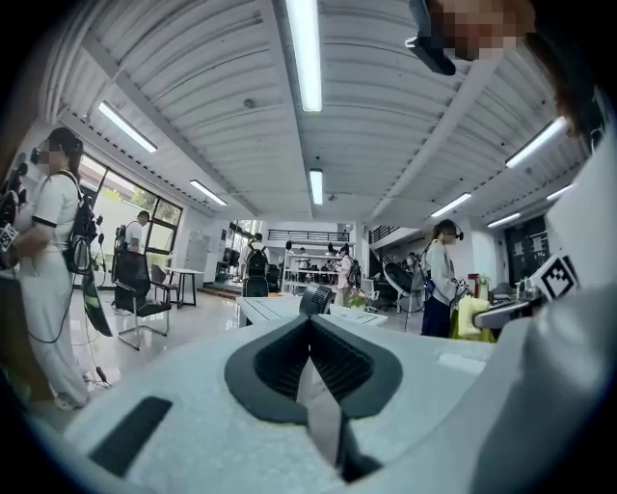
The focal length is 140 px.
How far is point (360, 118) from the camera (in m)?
1.436
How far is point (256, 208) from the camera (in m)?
4.447
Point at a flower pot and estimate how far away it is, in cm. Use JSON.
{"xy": [359, 301], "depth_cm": 70.2}
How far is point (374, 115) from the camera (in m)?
1.351
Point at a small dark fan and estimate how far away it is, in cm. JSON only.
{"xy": [316, 301], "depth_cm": 49.1}
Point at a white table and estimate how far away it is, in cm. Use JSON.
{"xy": [274, 311], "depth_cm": 73.2}
